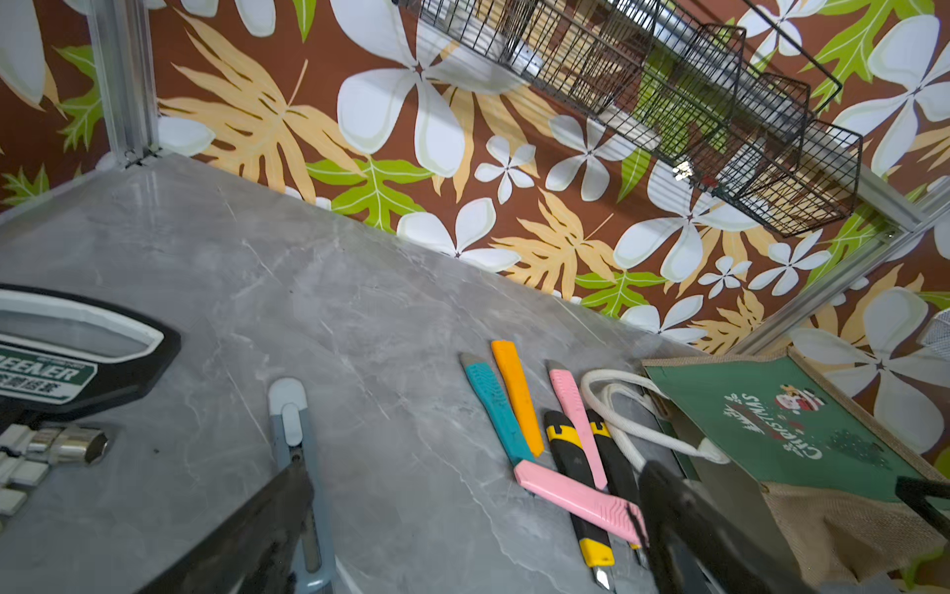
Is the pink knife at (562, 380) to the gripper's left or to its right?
Going by the photo, right.
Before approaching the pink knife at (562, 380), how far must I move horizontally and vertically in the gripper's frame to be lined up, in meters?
Move 0.122 m right and 0.213 m down.
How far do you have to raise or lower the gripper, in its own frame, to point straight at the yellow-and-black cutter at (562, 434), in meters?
Shift 0.218 m down.
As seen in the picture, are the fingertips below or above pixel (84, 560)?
The fingertips appear above pixel (84, 560) in the picture.
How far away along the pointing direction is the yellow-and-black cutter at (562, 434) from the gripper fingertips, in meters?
Something like 0.209 m.
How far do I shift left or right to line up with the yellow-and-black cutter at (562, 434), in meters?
Close to 0.103 m right.
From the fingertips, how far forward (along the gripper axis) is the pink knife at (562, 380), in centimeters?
29.0 cm or so.
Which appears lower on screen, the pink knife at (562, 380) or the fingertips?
In the photo, the fingertips appear lower than the pink knife at (562, 380).
